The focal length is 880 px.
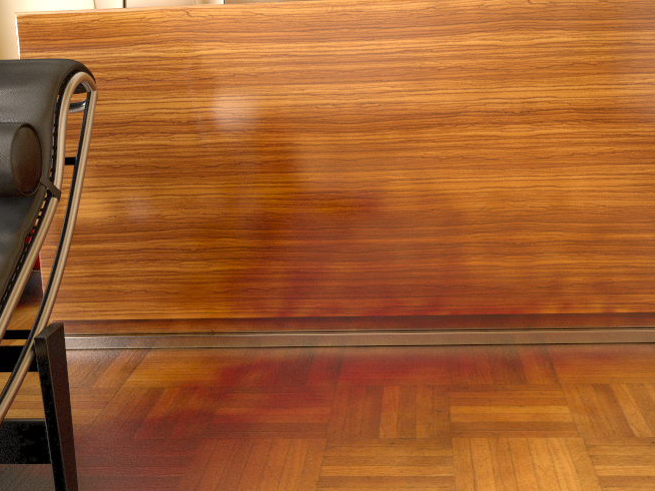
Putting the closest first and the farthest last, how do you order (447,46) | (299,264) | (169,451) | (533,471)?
(533,471) < (169,451) < (447,46) < (299,264)

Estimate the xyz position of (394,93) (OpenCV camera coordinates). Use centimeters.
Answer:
(17, -38, 215)

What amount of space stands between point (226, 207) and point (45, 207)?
0.70 metres

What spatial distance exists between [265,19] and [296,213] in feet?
1.62

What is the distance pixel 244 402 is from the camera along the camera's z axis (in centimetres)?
206

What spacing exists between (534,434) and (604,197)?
0.66 metres

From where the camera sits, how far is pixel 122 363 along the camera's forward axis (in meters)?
2.32

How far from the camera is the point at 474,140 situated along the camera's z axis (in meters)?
2.16

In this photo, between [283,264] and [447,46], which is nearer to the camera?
[447,46]

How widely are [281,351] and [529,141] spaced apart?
840mm

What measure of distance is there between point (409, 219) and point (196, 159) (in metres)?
0.56

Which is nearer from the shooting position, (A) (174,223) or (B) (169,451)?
(B) (169,451)

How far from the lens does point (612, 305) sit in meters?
2.24

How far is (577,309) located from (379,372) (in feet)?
1.76

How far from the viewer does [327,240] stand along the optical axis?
2.27 m

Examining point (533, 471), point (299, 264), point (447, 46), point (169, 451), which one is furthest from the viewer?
point (299, 264)

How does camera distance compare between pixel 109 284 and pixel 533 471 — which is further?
pixel 109 284

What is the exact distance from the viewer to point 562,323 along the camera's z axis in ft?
7.53

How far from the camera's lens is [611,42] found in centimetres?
207

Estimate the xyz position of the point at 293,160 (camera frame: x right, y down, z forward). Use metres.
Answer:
(-0.09, -0.22, 2.22)

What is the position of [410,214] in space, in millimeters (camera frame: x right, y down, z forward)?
(211, -80, 2231)

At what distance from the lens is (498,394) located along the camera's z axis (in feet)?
6.65

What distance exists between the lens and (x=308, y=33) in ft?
7.01
